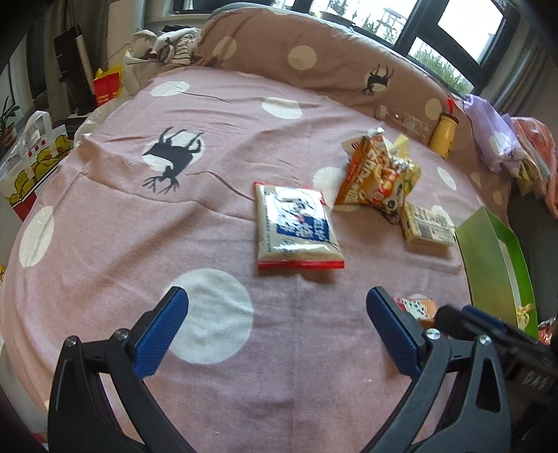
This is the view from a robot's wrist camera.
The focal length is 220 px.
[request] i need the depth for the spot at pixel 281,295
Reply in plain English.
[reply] Estimated at 15.8 cm.
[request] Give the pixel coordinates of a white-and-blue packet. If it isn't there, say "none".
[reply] 296,227
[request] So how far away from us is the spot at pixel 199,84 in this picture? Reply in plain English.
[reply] Somewhere near 30.5 cm.
